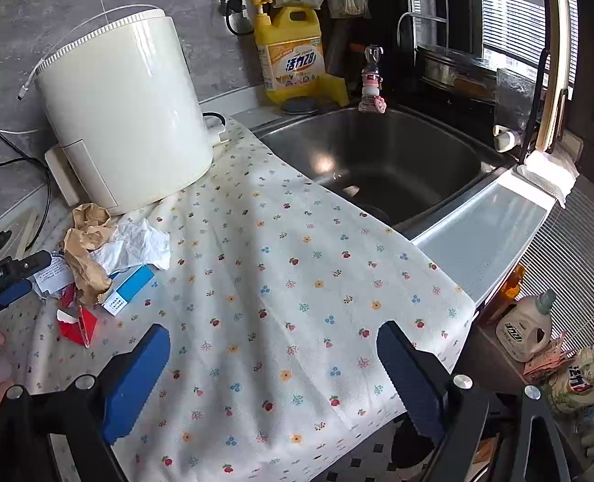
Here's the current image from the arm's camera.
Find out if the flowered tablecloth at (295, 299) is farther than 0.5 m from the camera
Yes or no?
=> No
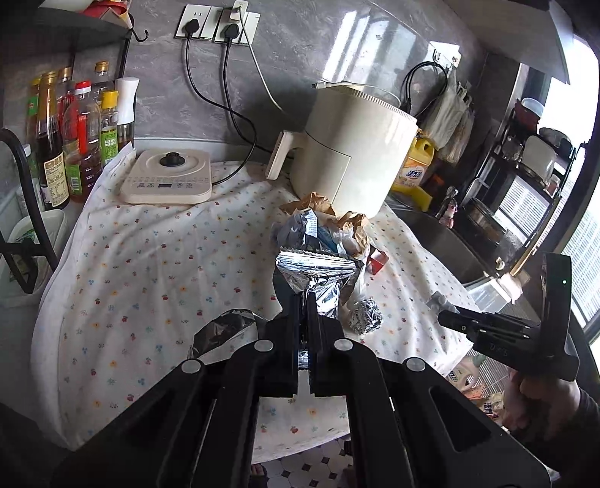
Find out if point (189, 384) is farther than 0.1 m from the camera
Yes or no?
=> No
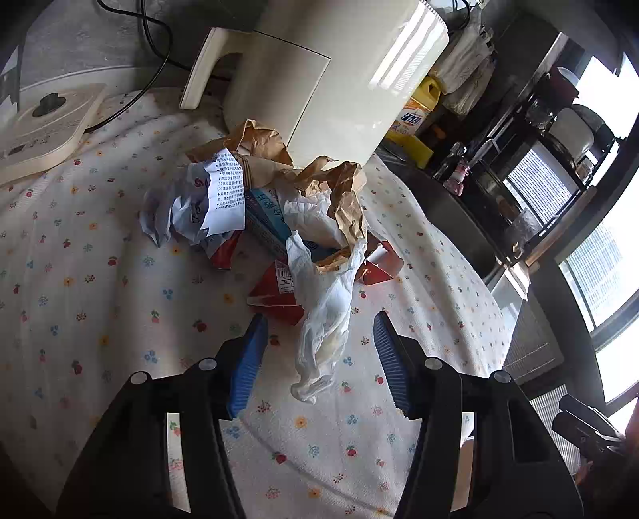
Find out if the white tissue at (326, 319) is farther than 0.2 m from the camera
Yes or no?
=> No
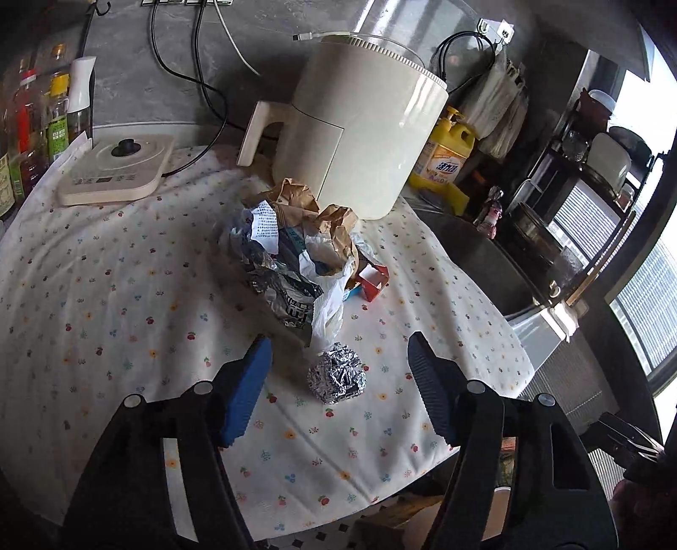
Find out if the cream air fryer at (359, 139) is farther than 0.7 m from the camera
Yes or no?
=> No
